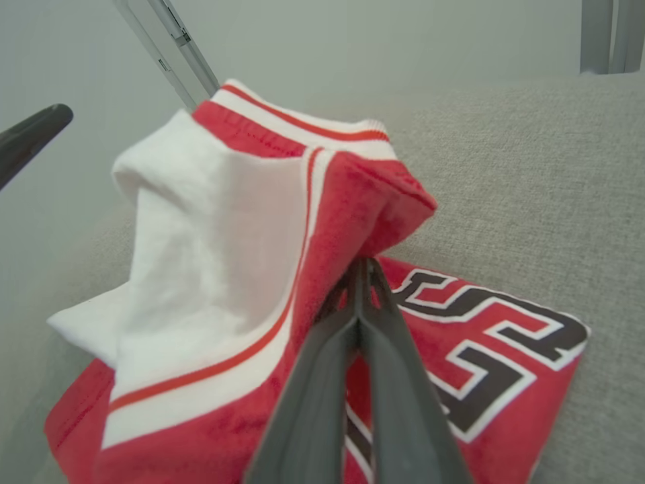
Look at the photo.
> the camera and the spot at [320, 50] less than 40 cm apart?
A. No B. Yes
A
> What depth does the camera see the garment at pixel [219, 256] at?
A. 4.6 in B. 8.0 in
A
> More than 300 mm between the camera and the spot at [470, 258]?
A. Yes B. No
B
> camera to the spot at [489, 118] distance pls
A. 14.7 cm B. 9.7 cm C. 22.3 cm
C
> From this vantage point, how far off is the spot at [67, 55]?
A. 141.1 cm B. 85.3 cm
B
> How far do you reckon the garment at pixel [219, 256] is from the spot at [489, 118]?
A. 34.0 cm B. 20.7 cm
B
